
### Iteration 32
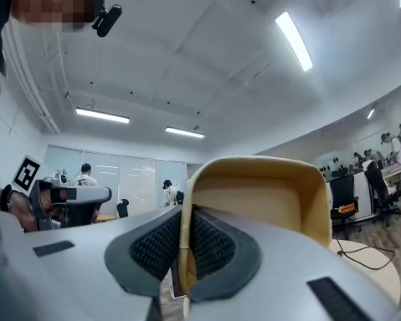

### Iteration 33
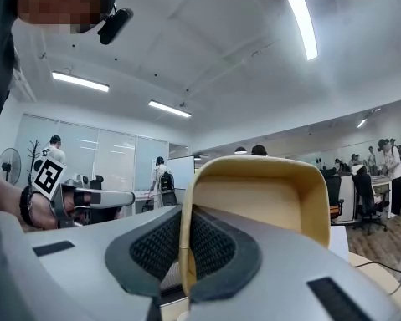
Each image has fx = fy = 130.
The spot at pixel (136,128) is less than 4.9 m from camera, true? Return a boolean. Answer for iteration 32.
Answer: true
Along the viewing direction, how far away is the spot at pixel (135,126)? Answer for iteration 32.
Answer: 3.88 m
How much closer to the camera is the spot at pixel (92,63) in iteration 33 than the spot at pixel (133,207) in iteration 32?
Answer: 1.55 m
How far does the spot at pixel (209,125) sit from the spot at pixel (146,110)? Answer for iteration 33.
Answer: 2.26 m
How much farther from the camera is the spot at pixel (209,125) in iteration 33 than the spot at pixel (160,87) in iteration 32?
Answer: 1.47 m
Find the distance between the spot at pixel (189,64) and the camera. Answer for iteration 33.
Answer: 2.59 m
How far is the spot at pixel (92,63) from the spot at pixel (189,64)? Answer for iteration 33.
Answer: 2.41 m
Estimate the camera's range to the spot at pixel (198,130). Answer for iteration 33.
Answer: 4.70 m
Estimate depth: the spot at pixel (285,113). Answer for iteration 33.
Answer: 2.74 m
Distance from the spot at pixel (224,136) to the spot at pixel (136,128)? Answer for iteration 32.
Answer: 3.21 m
